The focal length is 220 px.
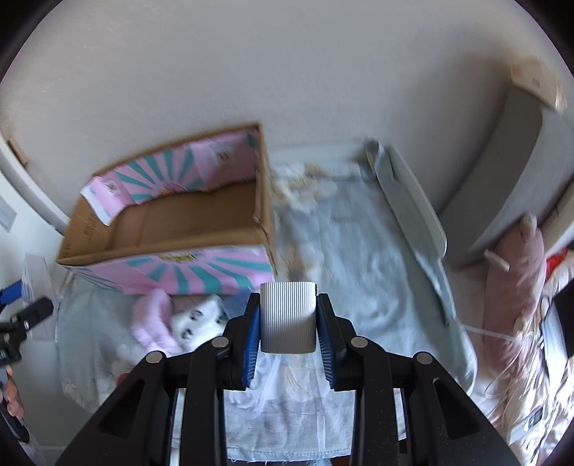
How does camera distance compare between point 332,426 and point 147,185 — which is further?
point 147,185

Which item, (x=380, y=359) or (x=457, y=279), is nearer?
(x=380, y=359)

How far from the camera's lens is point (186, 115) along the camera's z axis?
24.2cm

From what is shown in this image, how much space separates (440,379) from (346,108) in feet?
1.028

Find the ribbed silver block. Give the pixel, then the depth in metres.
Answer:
[289,317], 0.103 metres

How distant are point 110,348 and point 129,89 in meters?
0.363

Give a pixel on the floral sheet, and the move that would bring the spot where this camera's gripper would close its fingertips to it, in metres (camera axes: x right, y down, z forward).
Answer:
(359, 251), offset (0.087, -0.028, 0.133)

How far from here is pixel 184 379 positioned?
0.064 meters

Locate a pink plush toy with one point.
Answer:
(517, 272)

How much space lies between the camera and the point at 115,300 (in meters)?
0.257

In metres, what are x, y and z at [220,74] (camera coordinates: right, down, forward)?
(-0.080, -0.205, 0.200)

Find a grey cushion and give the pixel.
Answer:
(509, 172)

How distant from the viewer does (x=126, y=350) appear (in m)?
0.220

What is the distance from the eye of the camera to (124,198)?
0.321 meters

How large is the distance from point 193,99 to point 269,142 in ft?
0.425

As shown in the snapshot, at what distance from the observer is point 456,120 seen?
245 millimetres

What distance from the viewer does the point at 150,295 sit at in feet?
0.739

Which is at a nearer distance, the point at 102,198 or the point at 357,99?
the point at 357,99

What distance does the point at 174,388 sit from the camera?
61mm

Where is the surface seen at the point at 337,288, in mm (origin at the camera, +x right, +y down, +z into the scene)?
(56, 50, 241)

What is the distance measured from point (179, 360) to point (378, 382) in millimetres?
71

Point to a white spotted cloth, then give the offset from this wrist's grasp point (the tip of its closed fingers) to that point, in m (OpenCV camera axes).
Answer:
(201, 319), offset (-0.088, 0.040, 0.076)
